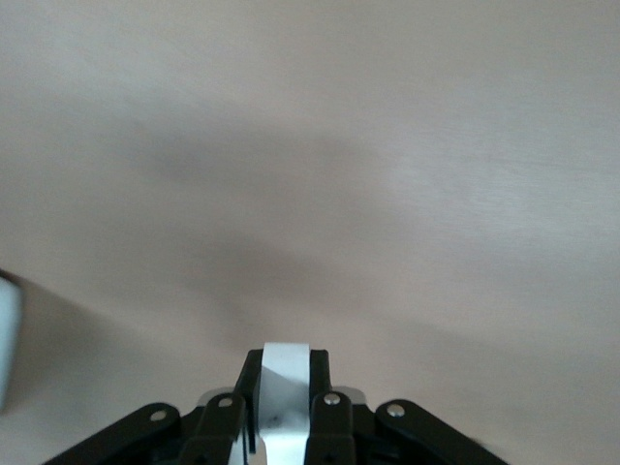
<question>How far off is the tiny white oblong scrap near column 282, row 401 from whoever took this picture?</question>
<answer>13.1cm</answer>
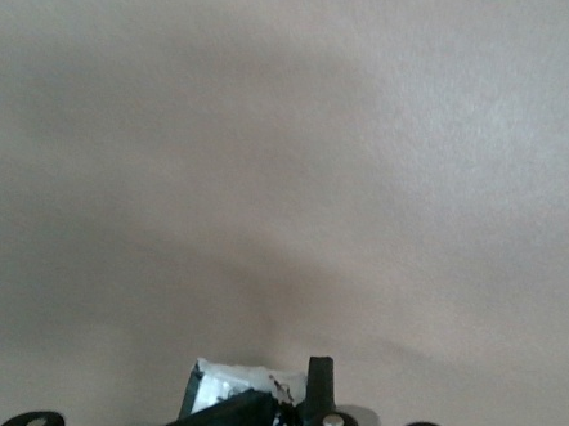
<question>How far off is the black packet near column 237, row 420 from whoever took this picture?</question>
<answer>12.3cm</answer>
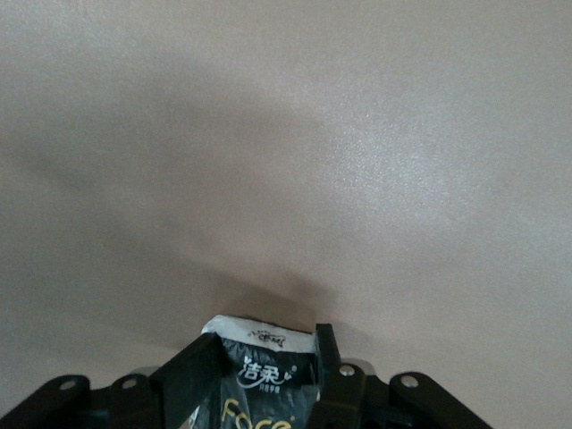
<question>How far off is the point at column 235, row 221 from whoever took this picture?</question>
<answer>14.8cm</answer>
